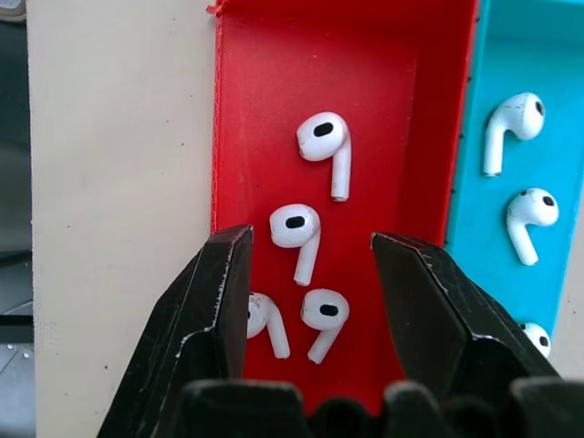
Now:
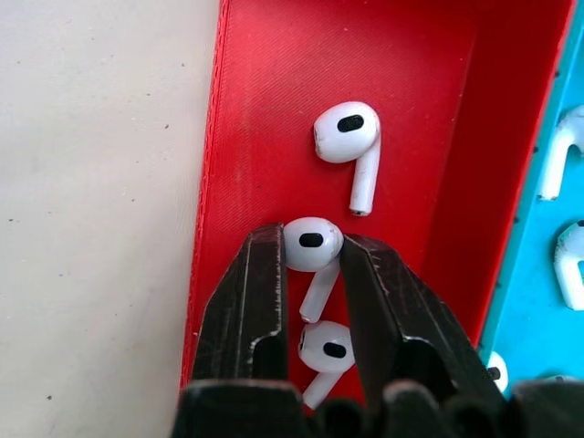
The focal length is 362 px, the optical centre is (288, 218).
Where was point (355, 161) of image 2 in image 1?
[331, 157]
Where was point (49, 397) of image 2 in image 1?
[106, 367]
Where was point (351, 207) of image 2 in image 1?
[332, 194]
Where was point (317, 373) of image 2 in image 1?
[319, 332]
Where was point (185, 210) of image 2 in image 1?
[201, 208]
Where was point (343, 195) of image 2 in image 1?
[325, 185]
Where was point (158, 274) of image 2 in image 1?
[184, 261]
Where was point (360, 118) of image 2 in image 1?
[331, 124]
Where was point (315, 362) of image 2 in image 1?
[316, 322]
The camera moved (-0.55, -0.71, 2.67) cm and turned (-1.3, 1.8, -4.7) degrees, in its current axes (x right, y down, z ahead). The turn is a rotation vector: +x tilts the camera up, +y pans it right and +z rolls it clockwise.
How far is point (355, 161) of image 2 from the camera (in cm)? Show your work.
Same point in image 1: (331, 157)
Lens distortion: small
With the camera's turn undone = (331, 157) rotated by (1.3, -1.8, 4.7) degrees = (325, 152)
Parallax in x = 325 - 355 = -30 px
Pixels from centre = 325 - 288 = 37 px
Depth = (focal length * move right - pixels from centre * move ahead) / parallax = (362 * (-0.55) - 37 * 2.67) / (-30) = (-199.1 - 98.79) / (-30) = -297.89 / (-30) = 9.9 cm
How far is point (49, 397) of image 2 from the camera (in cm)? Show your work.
Same point in image 1: (106, 367)
Lens distortion: small
With the camera's turn undone = (106, 367) rotated by (1.3, -1.8, 4.7) degrees = (82, 344)
Parallax in y = 344 - 397 = -53 px
Pixels from centre = 344 - 218 = 126 px
Depth = (focal length * move down - pixels from centre * move ahead) / parallax = (362 * (-0.71) - 126 * 2.67) / (-53) = (-257.02 - 336.42) / (-53) = -593.44 / (-53) = 11.2 cm
